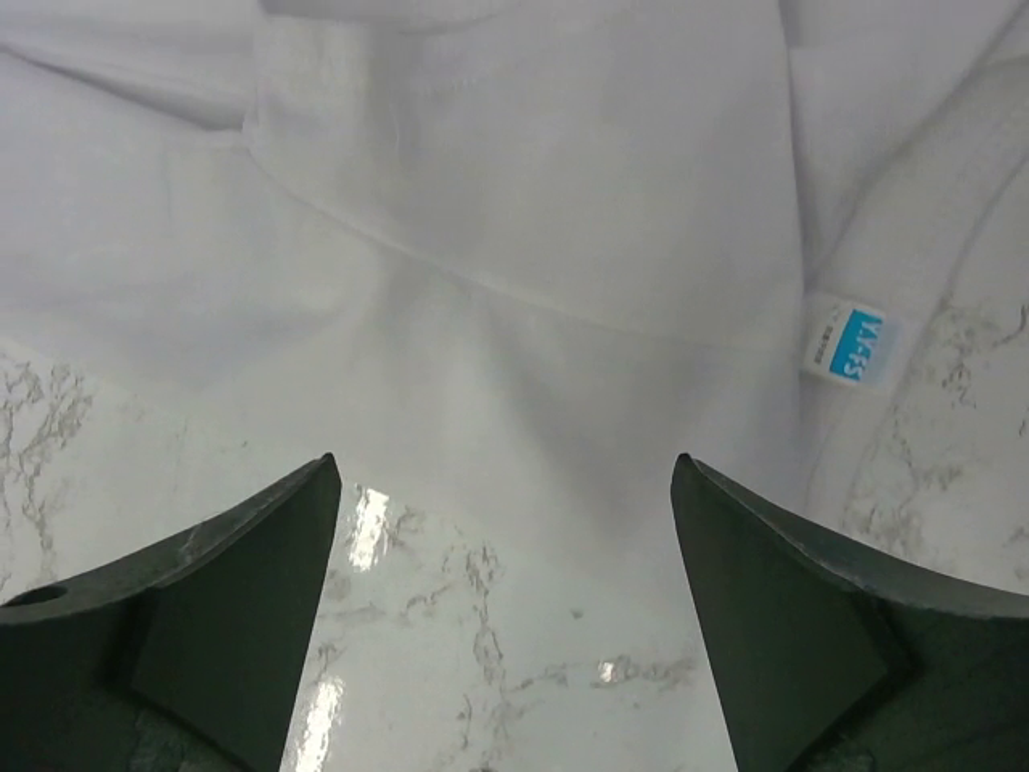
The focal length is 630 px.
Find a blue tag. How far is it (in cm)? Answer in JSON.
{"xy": [856, 349], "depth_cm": 19.6}
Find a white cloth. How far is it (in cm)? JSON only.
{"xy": [473, 250], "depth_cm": 21.9}
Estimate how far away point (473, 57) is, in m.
0.210
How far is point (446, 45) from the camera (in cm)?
21.2
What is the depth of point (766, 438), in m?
0.205
